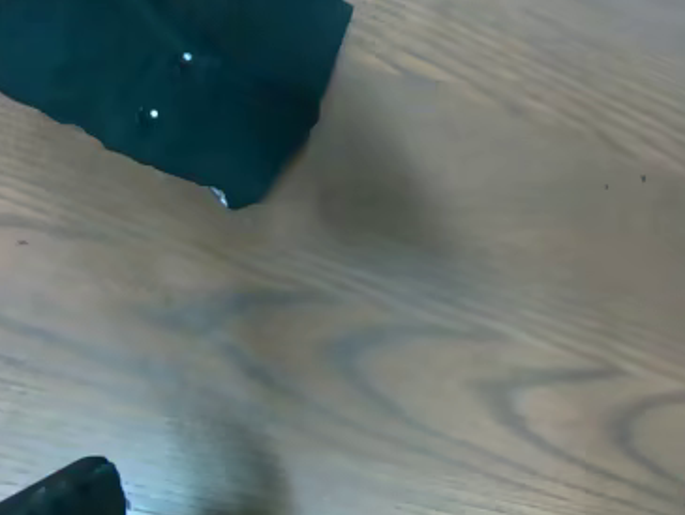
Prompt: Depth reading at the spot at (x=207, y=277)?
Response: About 15.6 in

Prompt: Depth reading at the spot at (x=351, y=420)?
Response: About 15.1 in

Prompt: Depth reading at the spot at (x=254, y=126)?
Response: About 14.9 in

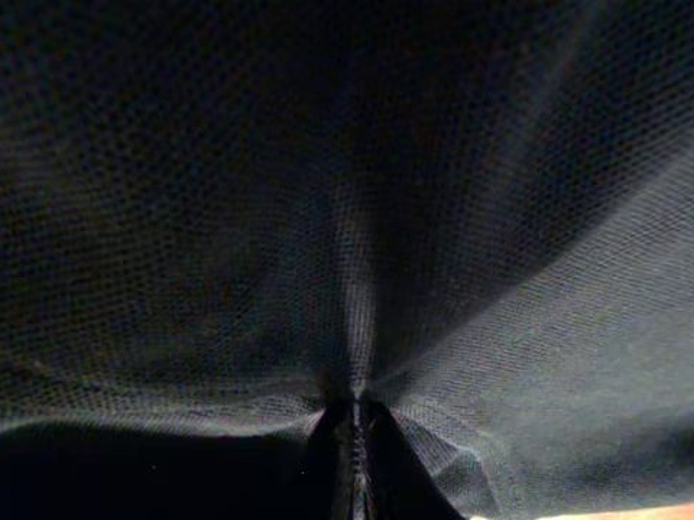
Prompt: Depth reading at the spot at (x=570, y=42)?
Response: About 2.5 in

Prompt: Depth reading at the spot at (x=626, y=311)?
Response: About 4.2 in

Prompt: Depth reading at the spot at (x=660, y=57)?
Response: About 2.6 in

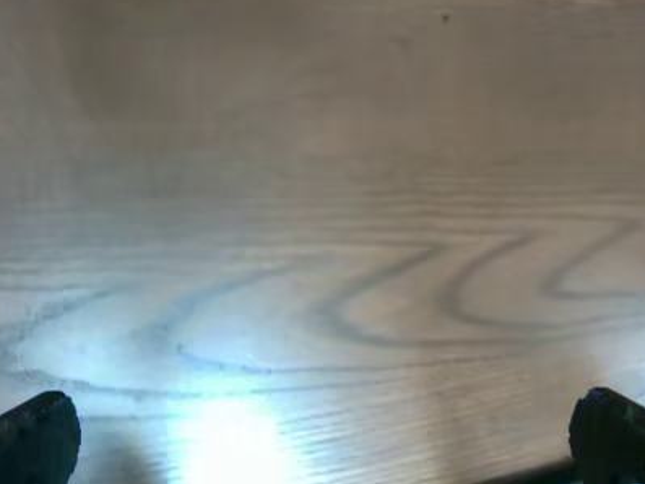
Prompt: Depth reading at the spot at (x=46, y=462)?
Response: About 3.5 in

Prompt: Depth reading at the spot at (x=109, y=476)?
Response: About 12.9 in

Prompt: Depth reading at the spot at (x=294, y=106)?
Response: About 13.4 in

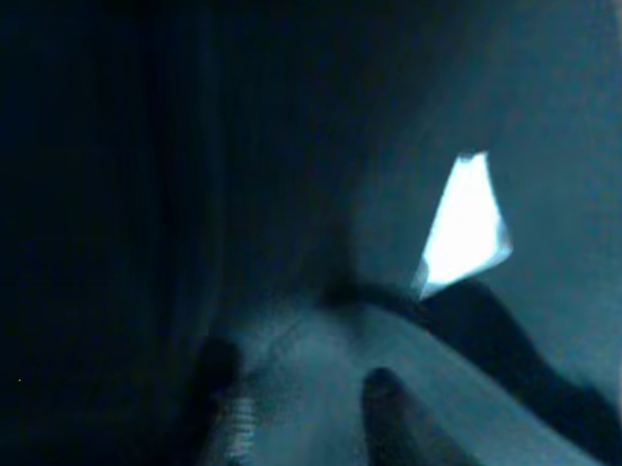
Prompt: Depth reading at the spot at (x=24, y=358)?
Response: About 5.5 in

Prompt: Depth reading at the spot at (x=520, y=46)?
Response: About 4.8 in

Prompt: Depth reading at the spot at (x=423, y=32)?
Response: About 4.6 in

